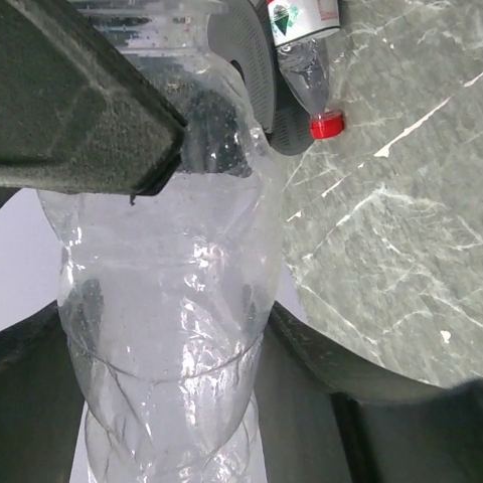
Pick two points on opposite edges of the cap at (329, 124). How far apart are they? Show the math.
Physical size ≈ 3.4 cm
Opposite edges: (310, 128), (343, 122)
Apparent size = √((343 - 310)² + (128 - 122)²) = 34 px
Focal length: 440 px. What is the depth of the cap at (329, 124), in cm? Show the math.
Depth = focal length × physical size / apparent size = 440 × 3.4 / 34 = 44.0 cm
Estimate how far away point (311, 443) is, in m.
0.075
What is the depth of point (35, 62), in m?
0.068
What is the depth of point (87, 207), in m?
0.097
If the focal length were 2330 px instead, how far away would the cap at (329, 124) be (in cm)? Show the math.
Depth = focal length × physical size / apparent size = 2330 × 3.4 / 34 = 233.0 cm
